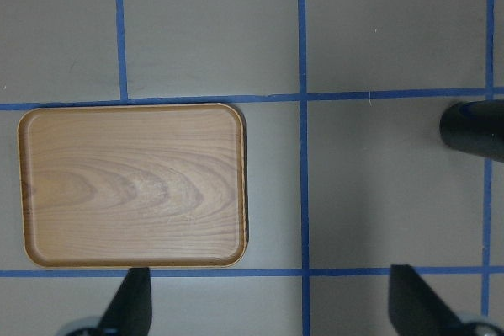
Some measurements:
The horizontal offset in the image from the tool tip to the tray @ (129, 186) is 16.2 cm left.
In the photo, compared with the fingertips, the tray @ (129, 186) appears higher.
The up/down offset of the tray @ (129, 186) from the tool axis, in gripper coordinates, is 5.3 cm down.
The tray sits 53.8 cm from the camera.
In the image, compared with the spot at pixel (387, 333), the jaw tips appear higher.
